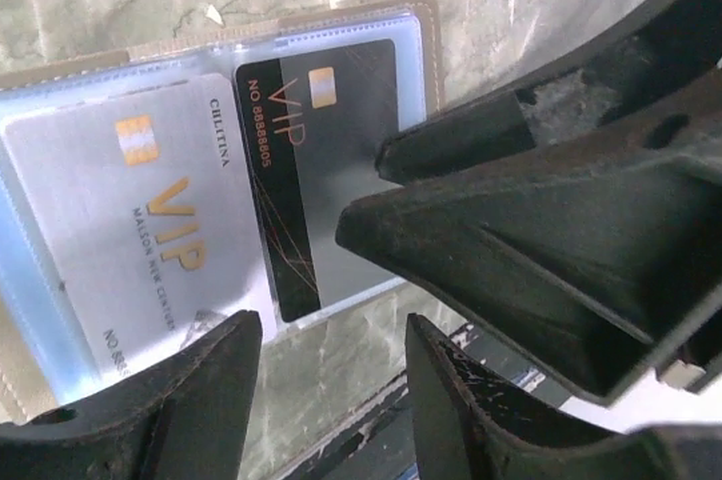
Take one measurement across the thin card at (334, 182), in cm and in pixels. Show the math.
Real size ≈ 8.9 cm
Opposite edges: (313, 52), (353, 295)
Size in pixels = √((353 - 313)² + (295 - 52)²) = 246 px
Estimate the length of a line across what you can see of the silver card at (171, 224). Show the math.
Real size ≈ 5.7 cm
Opposite edges: (49, 251), (253, 207)
Size in pixels = √((253 - 49)² + (251 - 207)²) = 209 px
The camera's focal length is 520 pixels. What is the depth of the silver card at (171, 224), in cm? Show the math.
Distance = focal length · real size / size in pixels = 520 · 5.7 / 209 = 14.2 cm
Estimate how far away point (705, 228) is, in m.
0.103
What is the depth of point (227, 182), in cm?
15.6
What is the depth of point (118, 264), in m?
0.149
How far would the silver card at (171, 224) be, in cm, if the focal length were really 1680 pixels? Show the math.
Distance = focal length · real size / size in pixels = 1680 · 5.7 / 209 = 45.8 cm
